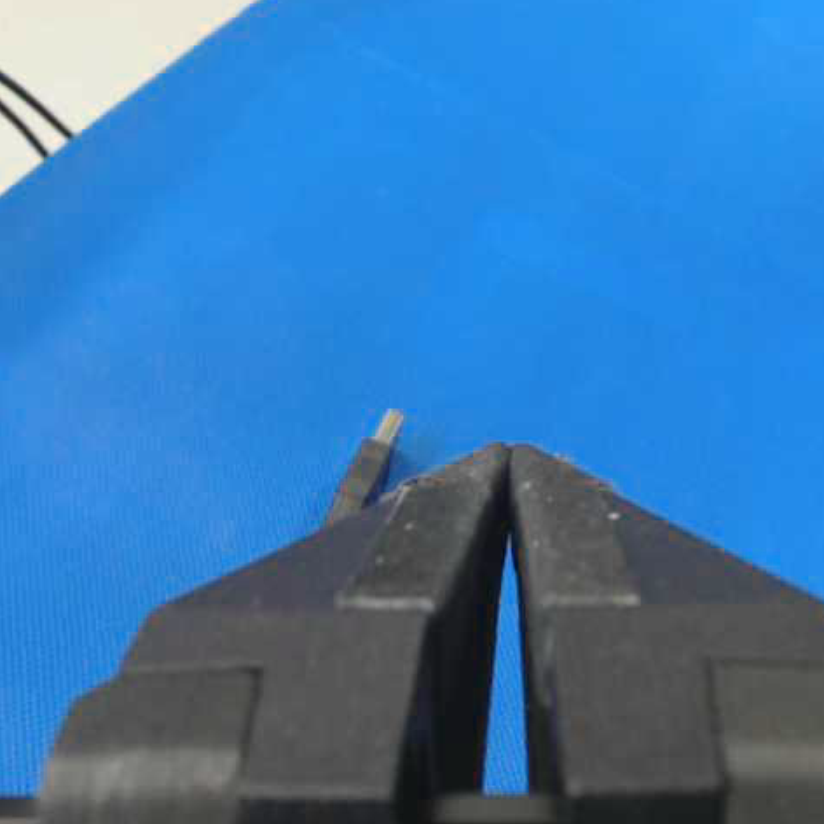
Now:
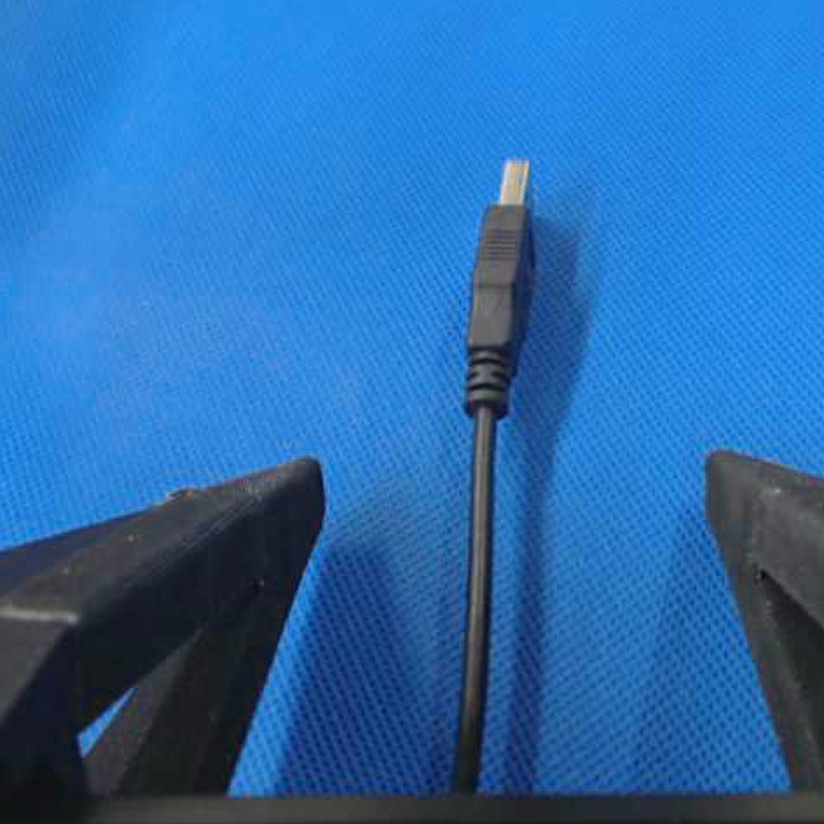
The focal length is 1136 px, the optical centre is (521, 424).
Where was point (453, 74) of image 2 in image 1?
[372, 327]
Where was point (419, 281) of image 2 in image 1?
[300, 470]
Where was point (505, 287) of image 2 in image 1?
[360, 498]
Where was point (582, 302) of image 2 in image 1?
hidden
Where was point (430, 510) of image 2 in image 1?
hidden
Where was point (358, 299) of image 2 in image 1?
[253, 469]
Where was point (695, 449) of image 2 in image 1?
hidden
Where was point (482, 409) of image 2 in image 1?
hidden
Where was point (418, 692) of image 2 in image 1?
hidden
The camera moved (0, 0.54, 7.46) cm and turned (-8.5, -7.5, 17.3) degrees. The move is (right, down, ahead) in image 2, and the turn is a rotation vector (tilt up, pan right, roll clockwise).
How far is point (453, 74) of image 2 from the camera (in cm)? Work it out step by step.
In image 1: (372, 327)
Lens distortion: small
Corrected for the turn = (372, 327) rotated by (8.5, 7.5, -17.3) degrees = (470, 185)
Shift in y = 185 - 74 = 111 px
Pixels from centre = 185 - 424 = -239 px
Depth = (focal length · move down - pixels from centre · move ahead) / shift = (1136 · 0.54 - (-239) · 7.46) / 111 = (613.44 - (-1782.94)) / 111 = 2396.38 / 111 = 21.6 cm
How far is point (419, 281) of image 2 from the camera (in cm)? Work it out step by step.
In image 1: (300, 470)
Lens distortion: small
Corrected for the turn = (300, 470) rotated by (8.5, 7.5, -17.3) degrees = (447, 345)
Shift in y = 345 - 281 = 64 px
Pixels from centre = 345 - 424 = -79 px
Depth = (focal length · move down - pixels from centre · move ahead) / shift = (1136 · 0.54 - (-79) · 7.46) / 64 = (613.44 - (-589.34)) / 64 = 1202.78 / 64 = 18.8 cm
